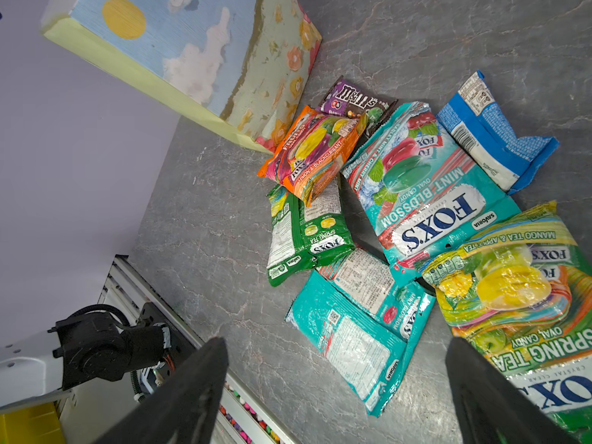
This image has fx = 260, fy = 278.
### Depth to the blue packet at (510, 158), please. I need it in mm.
241 mm

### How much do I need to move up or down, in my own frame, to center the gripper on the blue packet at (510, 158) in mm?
up: 17 mm

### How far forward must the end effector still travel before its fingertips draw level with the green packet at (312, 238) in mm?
196 mm

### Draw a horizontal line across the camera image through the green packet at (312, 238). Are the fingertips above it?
nope

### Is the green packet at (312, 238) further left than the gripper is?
yep

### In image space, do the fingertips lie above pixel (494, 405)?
yep

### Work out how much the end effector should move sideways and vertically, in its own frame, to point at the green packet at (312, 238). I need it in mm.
left: 27 mm / down: 82 mm

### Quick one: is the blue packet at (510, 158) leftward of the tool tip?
nope

